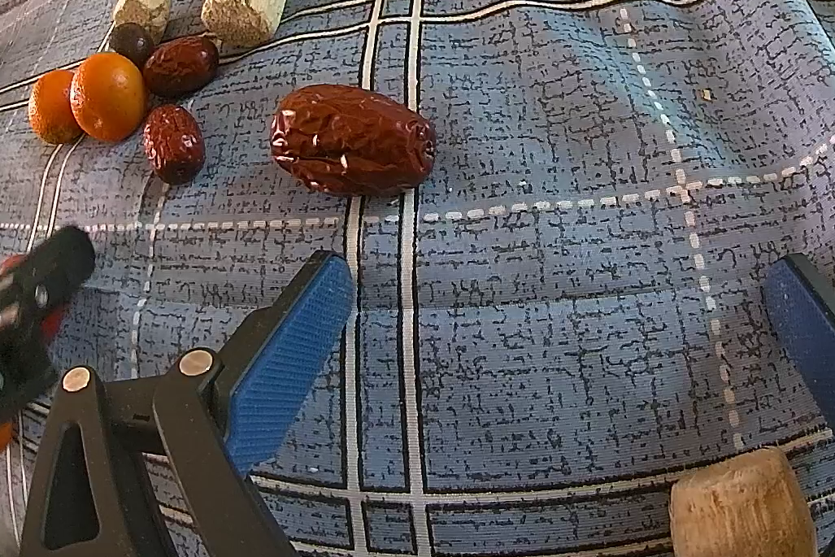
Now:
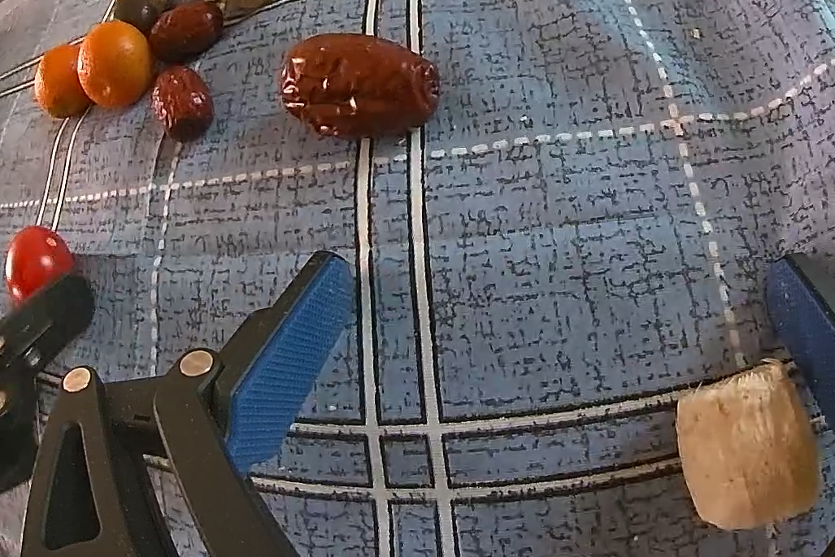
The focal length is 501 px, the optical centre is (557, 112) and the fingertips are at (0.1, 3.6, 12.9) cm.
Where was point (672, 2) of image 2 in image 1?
[683, 61]
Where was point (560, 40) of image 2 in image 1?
[564, 98]
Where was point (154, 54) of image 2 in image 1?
[148, 88]
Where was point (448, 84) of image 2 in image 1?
[445, 142]
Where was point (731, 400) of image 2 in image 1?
[726, 493]
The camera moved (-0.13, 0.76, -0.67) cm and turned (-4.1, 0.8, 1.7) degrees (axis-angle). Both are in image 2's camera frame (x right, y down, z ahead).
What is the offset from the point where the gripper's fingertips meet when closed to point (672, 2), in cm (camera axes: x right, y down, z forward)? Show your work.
In image 1: (683, 61)
Lens distortion: too large to triangulate
Depth by eye ≈ 15.3 cm
Right of the camera ≈ 3.6 cm
Down from the camera ≈ -3.5 cm
From the fingertips = (right, down, depth) − fingertips = (3.6, -3.5, 15.3) − (0.1, 3.6, 12.9) = (3.5, -7.1, 2.4) cm
Between the fingers? no
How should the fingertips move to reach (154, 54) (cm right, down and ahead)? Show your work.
In image 1: (148, 88)
Lens distortion: too large to triangulate
Depth by eye ≈ 14.0 cm
Right of the camera ≈ -14.9 cm
Down from the camera ≈ -2.2 cm
From the fingertips = (right, down, depth) − fingertips = (-14.9, -2.2, 14.0) − (0.1, 3.6, 12.9) = (-15.0, -5.8, 1.1) cm
Between the fingers? no
